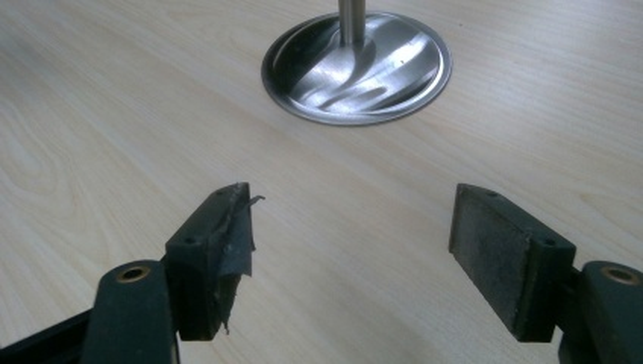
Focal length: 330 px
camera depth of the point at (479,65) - 24.5 centimeters
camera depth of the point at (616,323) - 5.1 centimeters
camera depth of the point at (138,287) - 6.0 centimeters
